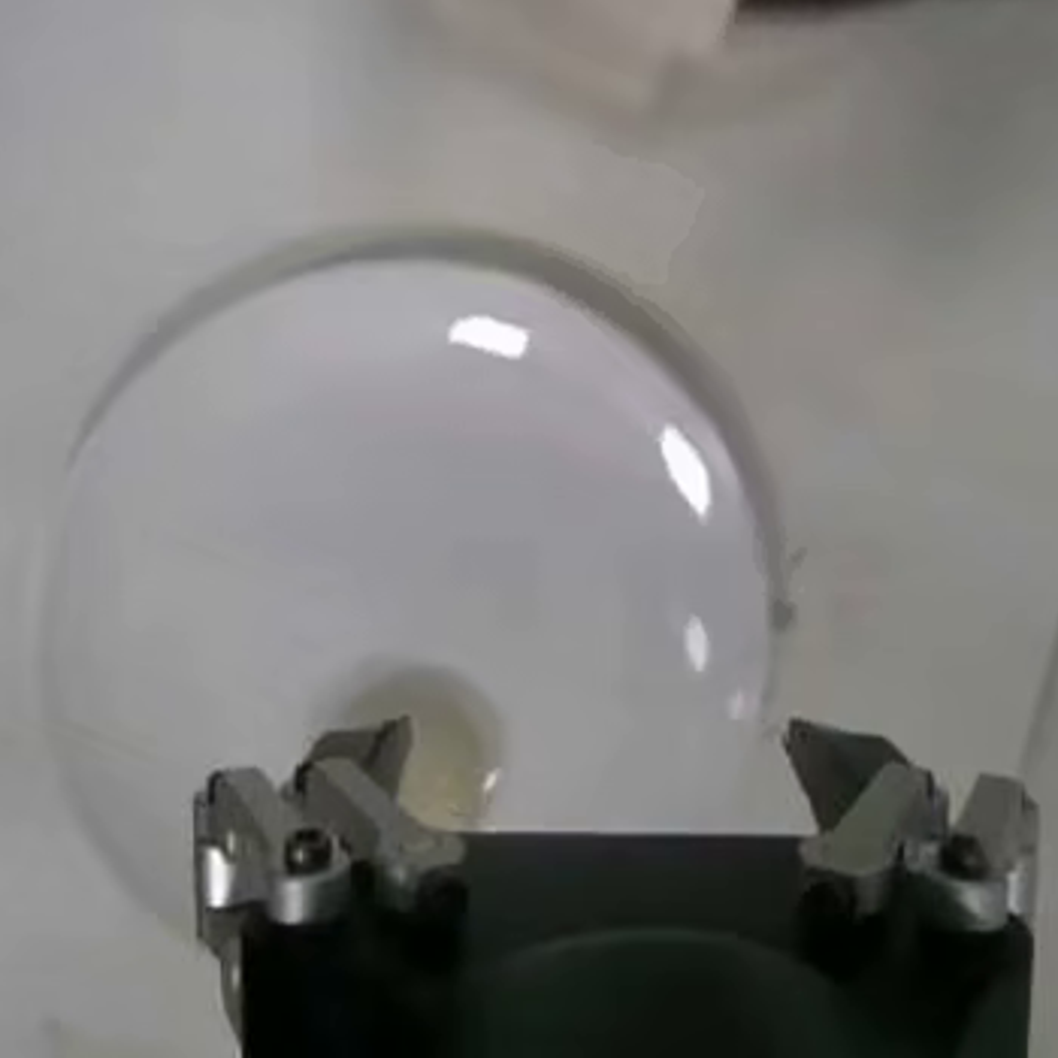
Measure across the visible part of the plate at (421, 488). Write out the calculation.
Real size ≈ 29.9 cm
Edge pixels: (48, 606), (754, 526)
Size in pixels = sqrt((754 - 48)^2 + (606 - 526)^2) = 711 px
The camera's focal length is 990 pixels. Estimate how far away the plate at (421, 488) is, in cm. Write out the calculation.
Depth = focal length * real size / size in pixels = 990 * 29.9 / 711 = 41.6 cm
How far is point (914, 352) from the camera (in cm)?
46.7
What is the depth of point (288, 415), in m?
0.414
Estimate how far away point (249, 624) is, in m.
0.415
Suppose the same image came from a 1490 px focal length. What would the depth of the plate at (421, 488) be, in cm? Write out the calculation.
Depth = focal length * real size / size in pixels = 1490 * 29.9 / 711 = 62.7 cm
